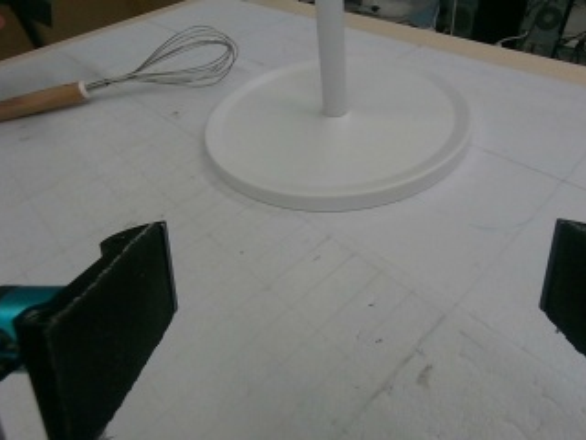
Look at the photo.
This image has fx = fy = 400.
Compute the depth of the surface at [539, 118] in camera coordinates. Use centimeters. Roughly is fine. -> 29 cm.
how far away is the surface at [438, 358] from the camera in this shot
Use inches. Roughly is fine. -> 7 in.
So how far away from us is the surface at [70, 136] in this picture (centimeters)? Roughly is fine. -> 36 cm.
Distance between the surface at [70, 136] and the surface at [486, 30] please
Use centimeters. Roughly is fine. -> 161 cm.
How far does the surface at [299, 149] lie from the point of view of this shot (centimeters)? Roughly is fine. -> 28 cm.
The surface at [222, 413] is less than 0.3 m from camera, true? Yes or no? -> Yes.
